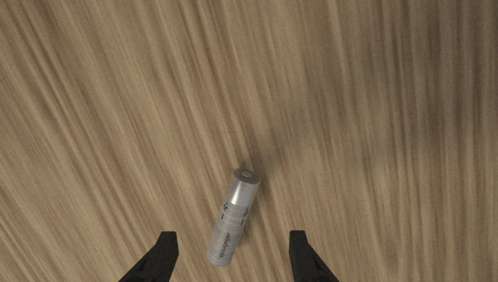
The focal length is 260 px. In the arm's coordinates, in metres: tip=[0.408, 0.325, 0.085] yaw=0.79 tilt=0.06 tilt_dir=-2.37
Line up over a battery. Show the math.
Battery: pixel (232, 216)
Going straight down, the gripper lands at: (238, 215)
Gap right in the picture ≈ -0.004 m
Gap up in the picture ≈ -0.001 m
Picture right, in the arm's axes = (cos(yaw), sin(yaw)) = (cos(0.79), sin(0.79)) = (0.704, 0.710)
Picture up, in the arm's axes = (-sin(yaw), cos(yaw)) = (-0.710, 0.704)
Move = gap right × picture right + gap up × picture up = -0.004 × (0.704, 0.710) + (-0.001) × (-0.710, 0.704) = (-0.002, -0.004) m
Target = tip + move = (0.408, 0.325) + (-0.002, -0.004) = (0.406, 0.321) m
Length of the move = √((-0.002)² + (-0.004)²) = 0.004 m
Lined up already (within 0.02 m)? 0.004 < 0.02, so yes
